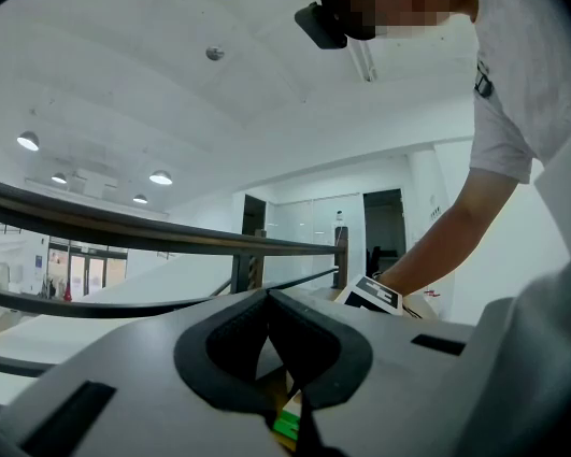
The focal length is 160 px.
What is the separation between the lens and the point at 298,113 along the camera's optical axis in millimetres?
2771

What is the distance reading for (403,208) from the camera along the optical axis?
356.8 cm

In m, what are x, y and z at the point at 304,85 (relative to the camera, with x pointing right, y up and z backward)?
(0.446, 2.735, -2.468)

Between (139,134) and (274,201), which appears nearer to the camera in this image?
(139,134)

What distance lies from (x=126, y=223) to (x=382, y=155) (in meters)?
2.82

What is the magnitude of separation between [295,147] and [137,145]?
14.467ft

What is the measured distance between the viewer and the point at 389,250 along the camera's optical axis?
12.785ft

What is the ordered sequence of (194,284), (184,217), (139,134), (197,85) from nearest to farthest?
(194,284)
(197,85)
(139,134)
(184,217)

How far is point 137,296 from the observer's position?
4.094ft

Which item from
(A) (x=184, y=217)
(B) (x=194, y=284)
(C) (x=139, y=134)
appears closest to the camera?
(B) (x=194, y=284)

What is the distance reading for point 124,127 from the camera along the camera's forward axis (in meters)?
2.40

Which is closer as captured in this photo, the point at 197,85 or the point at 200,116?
the point at 197,85

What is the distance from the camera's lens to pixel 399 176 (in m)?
3.62

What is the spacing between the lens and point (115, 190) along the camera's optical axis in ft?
13.33

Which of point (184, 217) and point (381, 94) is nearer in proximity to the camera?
point (381, 94)

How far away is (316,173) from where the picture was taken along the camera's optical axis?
15.287 ft

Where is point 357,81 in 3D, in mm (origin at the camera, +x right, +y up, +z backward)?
(1399, 2625, -2187)

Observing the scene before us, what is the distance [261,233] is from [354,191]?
9.144 ft

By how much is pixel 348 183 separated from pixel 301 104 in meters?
2.38

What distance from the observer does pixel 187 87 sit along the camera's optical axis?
7.025 ft

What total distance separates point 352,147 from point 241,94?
242.9cm

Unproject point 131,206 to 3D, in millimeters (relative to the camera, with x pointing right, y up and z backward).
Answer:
(-5832, 708, -4596)

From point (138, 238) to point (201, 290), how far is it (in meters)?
1.89
